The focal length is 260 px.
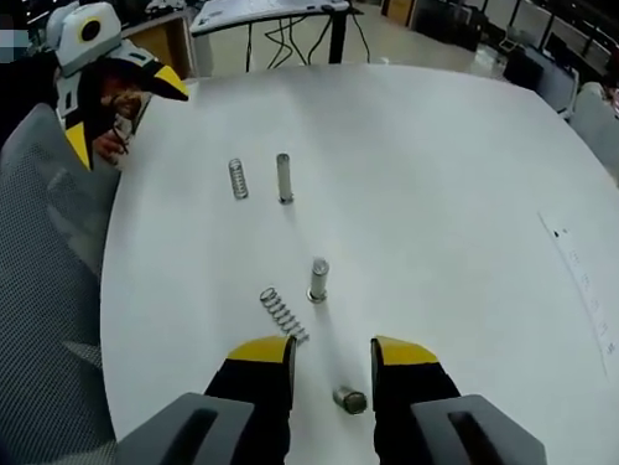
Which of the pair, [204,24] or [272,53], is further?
[272,53]

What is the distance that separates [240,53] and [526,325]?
3206mm

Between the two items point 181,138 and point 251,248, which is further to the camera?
point 181,138

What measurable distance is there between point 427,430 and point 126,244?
304 millimetres

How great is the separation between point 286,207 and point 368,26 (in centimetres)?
471.9

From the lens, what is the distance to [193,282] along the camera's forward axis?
0.731ft

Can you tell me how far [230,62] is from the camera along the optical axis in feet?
7.333

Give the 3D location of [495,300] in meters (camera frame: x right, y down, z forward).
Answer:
(0.190, 0.073, 0.213)

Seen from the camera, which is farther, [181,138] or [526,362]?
[181,138]

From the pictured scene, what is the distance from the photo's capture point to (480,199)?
28.6cm

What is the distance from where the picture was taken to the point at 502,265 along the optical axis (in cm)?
23.5

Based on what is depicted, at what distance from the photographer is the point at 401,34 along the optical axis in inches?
129.05

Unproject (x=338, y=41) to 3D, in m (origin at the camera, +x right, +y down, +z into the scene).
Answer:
(0.066, -0.486, 0.537)

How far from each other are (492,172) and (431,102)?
190 millimetres

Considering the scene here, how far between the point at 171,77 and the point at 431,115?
39.6 centimetres

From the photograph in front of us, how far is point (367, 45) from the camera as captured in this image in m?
2.704

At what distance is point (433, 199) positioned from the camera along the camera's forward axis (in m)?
0.281

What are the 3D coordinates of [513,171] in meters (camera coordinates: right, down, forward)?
(0.328, -0.096, 0.321)

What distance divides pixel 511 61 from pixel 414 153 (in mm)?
4712

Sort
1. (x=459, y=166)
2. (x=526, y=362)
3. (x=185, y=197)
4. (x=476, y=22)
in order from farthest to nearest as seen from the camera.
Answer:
(x=476, y=22), (x=459, y=166), (x=185, y=197), (x=526, y=362)

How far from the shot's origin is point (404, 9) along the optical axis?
3.301 metres

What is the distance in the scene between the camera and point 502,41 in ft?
9.888

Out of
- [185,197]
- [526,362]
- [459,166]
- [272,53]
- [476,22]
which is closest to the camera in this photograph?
[526,362]
